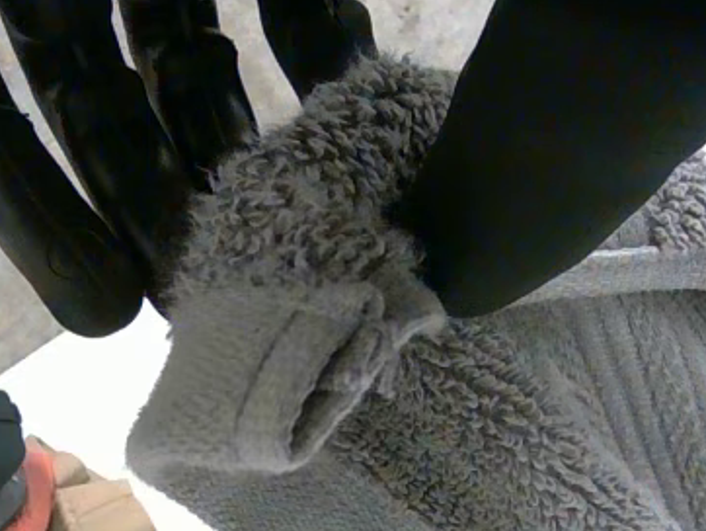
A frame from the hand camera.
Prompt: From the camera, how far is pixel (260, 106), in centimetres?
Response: 72.0 centimetres

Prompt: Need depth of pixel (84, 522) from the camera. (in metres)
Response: 0.358 metres

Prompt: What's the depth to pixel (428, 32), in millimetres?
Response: 790 millimetres

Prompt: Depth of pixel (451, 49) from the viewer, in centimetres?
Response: 80.7 centimetres

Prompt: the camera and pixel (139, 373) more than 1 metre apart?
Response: No

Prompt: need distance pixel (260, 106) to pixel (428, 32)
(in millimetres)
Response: 192 millimetres

